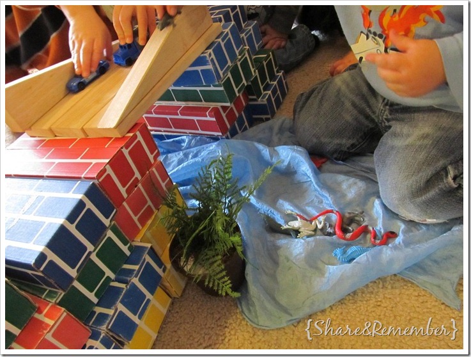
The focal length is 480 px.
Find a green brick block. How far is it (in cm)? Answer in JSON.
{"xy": [97, 274], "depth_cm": 64.0}
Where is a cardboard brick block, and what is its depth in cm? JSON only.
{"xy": [86, 160], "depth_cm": 65.1}
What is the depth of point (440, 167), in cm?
72.5
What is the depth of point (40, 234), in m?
0.582
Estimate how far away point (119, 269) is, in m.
0.681
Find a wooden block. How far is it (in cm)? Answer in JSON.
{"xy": [157, 69], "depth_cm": 75.1}
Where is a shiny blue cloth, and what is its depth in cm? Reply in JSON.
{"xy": [311, 258], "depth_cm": 75.6}
